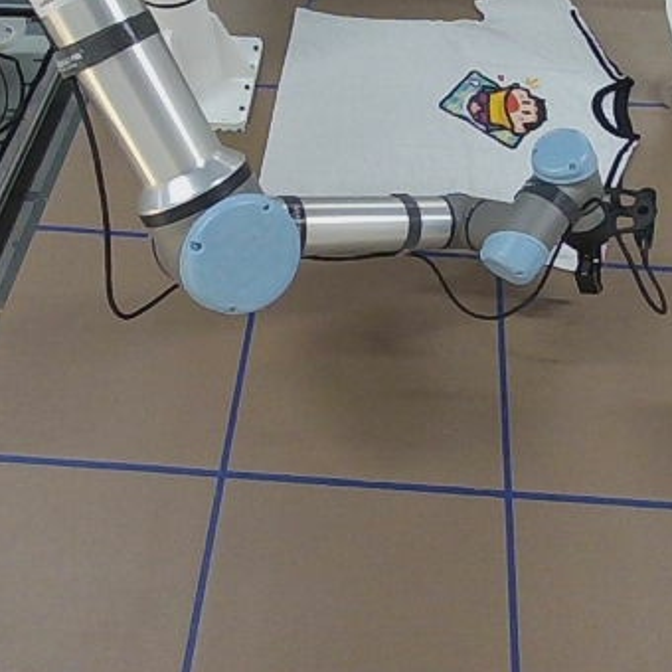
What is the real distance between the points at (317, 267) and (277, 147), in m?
0.290
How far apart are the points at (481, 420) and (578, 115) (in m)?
0.691
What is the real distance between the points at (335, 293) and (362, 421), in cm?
22.8
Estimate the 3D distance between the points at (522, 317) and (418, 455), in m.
0.292
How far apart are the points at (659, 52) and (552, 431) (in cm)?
93.0
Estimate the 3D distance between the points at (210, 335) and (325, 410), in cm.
22.4
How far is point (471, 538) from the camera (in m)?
0.971
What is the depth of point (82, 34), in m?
0.605
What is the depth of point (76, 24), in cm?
60.2
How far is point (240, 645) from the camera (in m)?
0.901
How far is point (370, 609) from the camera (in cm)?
92.3
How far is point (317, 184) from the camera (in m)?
1.327
